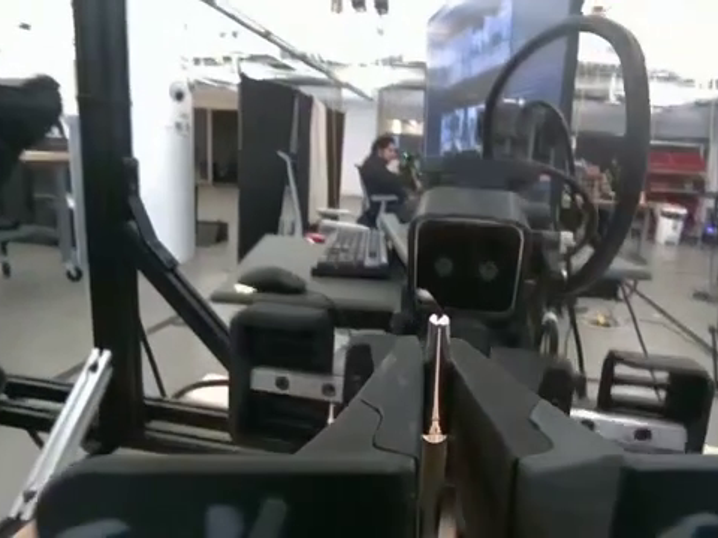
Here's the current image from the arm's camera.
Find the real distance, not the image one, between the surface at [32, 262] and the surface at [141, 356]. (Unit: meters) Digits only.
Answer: 4.52
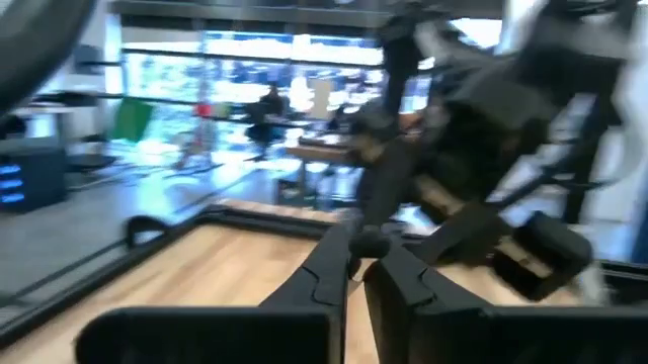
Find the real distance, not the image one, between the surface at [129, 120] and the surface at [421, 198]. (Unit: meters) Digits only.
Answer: 4.55
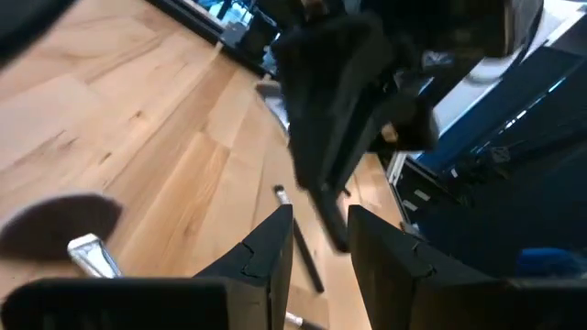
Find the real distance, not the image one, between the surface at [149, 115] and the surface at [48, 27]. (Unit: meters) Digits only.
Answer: 0.15
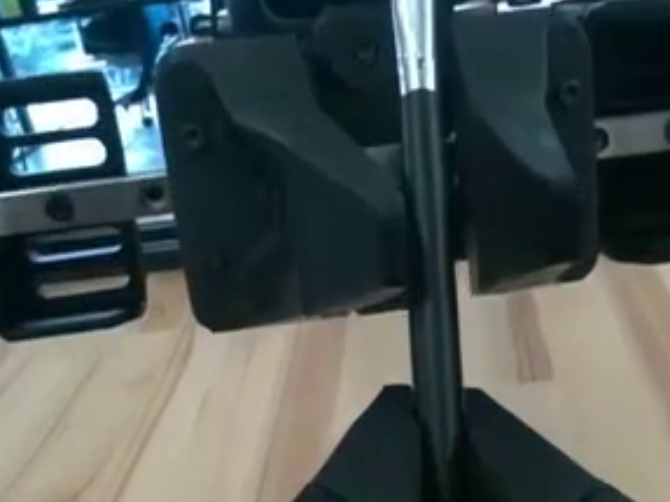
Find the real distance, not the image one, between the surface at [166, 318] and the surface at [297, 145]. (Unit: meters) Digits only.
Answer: 0.50
